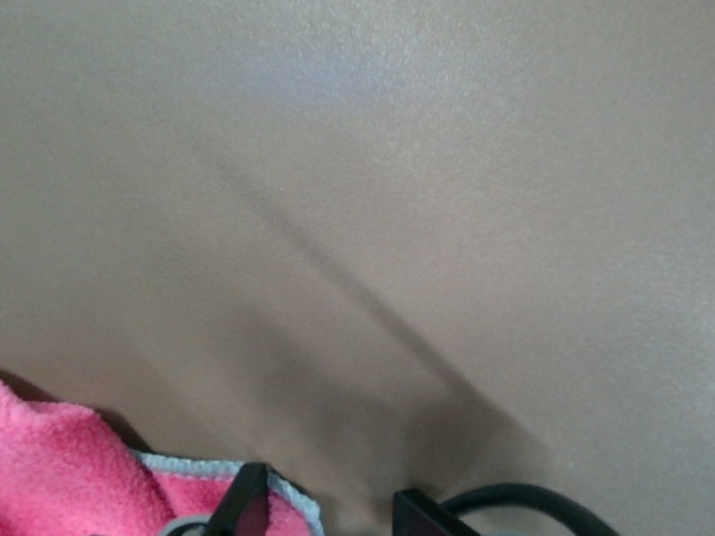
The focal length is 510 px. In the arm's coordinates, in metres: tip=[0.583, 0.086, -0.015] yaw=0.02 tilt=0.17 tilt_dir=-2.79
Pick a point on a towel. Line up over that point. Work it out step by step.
Towel: pixel (41, 477)
Spot straight below the gripper: (338, 492)
Offset right in the image ≈ -0.081 m
Offset up in the image ≈ 0.015 m
Image right, in the arm's axes = (cos(yaw), sin(yaw)) = (cos(0.02), sin(0.02)) = (1.000, 0.020)
Image up, in the arm's axes = (-sin(yaw), cos(yaw)) = (-0.020, 1.000)
Move = offset right × image right + offset up × image up = -0.081 × (1.000, 0.020) + 0.015 × (-0.020, 1.000) = (-0.081, 0.013) m
New position = tip + move = (0.583, 0.086) + (-0.081, 0.013) = (0.502, 0.099) m
Length of the move = √((-0.081)² + 0.013²) = 0.082 m
Lined up before the move (within 0.02 m)? 0.082 ≥ 0.02, so no
